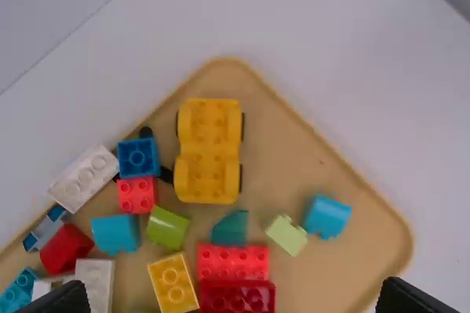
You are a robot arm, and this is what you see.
Along the tool axis, the yellow brick at (172, 284) sits beyond the tool tip by 13 cm.
To be in line with the yellow brick at (172, 284), the fingertips should slide 5 cm to the left.
